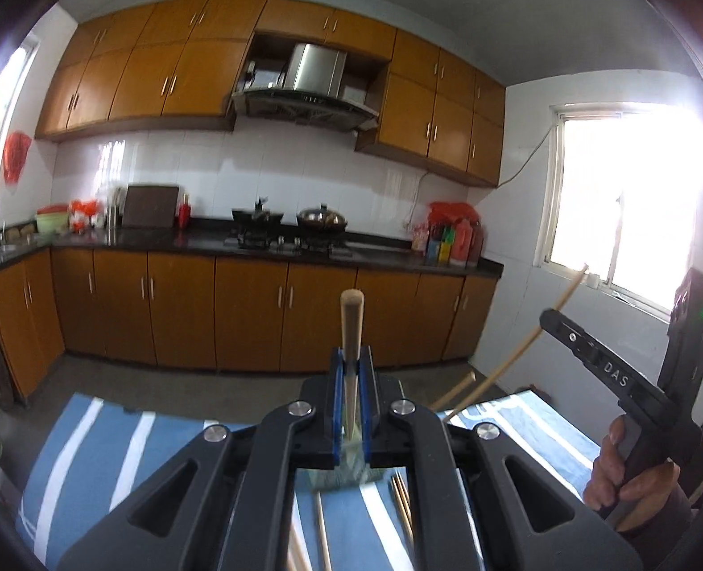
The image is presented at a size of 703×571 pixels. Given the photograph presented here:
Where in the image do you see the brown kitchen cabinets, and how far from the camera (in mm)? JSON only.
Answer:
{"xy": [245, 310], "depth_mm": 1362}

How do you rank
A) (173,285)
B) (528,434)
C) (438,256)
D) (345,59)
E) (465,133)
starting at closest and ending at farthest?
(528,434) → (173,285) → (345,59) → (465,133) → (438,256)

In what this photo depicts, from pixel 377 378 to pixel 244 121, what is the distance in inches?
78.32

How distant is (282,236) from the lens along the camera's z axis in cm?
157.7

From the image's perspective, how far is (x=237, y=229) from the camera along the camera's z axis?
1706mm

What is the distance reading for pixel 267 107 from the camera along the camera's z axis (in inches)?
53.14

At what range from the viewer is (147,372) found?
124.0 cm

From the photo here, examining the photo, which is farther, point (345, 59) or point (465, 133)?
point (465, 133)

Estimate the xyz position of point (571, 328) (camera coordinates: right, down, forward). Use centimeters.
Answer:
(17.1, 3.3, 16.0)

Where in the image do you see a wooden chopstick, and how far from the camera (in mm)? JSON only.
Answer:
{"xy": [352, 327], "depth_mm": 99}

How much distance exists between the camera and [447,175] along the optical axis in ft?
6.702

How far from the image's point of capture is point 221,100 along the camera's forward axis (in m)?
1.139

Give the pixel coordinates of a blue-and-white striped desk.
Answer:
[102,443]

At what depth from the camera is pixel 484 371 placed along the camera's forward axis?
196.7 centimetres

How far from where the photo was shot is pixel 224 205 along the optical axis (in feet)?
5.467

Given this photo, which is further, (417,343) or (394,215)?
(394,215)

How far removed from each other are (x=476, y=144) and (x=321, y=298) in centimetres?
162.5

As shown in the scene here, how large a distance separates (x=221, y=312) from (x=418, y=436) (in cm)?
144.2

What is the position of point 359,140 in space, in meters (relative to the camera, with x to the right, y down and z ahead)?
(0.059, -1.039, 1.768)

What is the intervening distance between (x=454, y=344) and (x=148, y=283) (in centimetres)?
205.8
